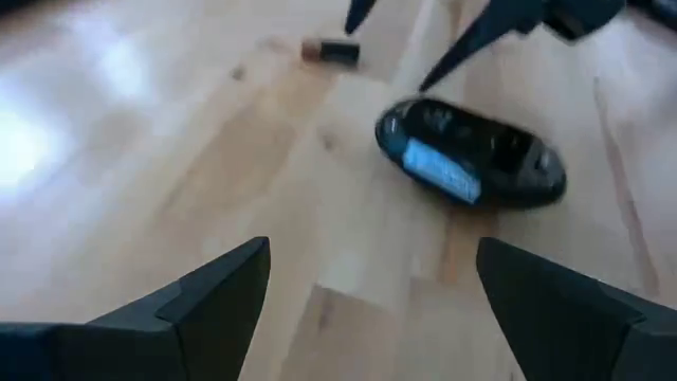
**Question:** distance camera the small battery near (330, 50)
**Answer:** From where the picture was taken, the small battery near (330, 50) is about 28.3 cm away.

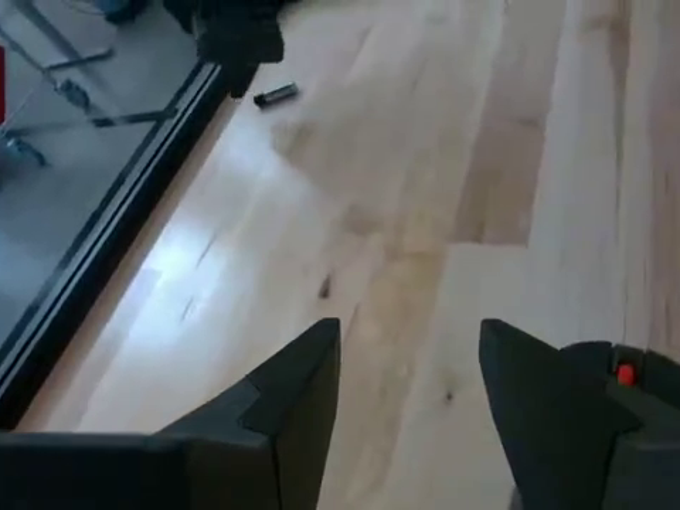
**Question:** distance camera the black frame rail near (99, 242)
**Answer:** From where the picture was taken, the black frame rail near (99, 242) is about 38.5 cm away.

